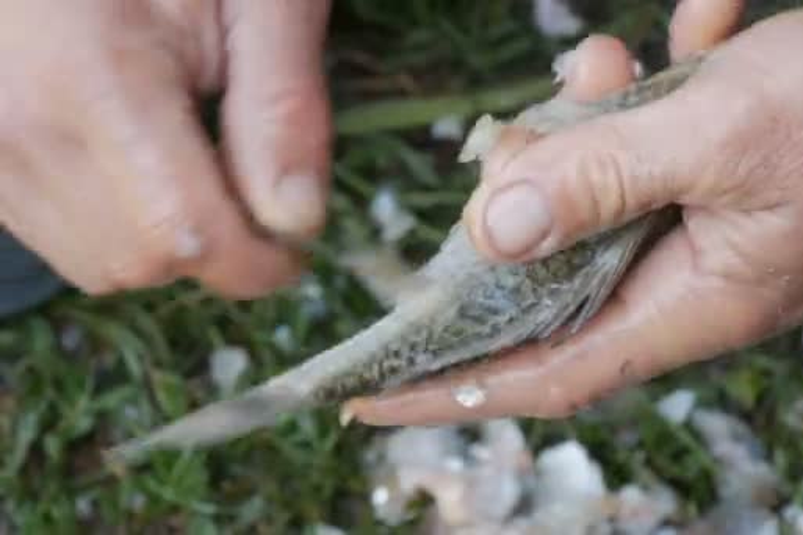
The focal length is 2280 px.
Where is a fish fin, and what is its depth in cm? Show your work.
Position in the image: (215, 423)
Edges: (105, 457), (306, 394)
Span in the image = √((306 − 105)² + (457 − 394)²) = 211 px
True span ≈ 4.5 cm
Distance from the camera = focal length × true span ÷ span in the image = 2280 × 4.5 ÷ 211 = 48.6 cm
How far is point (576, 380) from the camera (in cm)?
53.1
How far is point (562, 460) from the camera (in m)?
0.64
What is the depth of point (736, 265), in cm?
51.1
